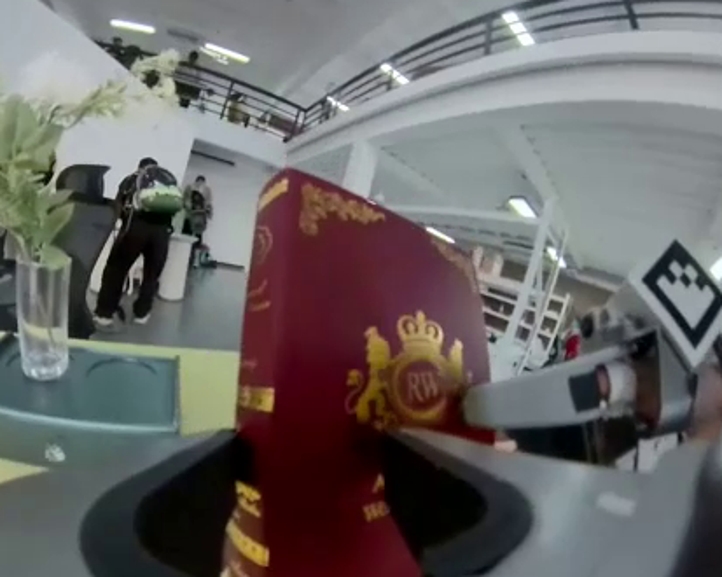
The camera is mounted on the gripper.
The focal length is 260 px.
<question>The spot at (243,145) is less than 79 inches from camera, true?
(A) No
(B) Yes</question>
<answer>A</answer>
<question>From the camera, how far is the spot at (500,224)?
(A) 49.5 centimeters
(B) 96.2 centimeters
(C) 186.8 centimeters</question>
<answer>C</answer>
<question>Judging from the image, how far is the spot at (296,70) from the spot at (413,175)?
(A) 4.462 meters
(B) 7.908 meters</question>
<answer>A</answer>
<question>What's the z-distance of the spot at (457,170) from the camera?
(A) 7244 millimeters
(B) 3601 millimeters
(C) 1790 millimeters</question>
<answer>B</answer>
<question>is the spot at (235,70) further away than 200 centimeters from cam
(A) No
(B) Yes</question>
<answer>B</answer>
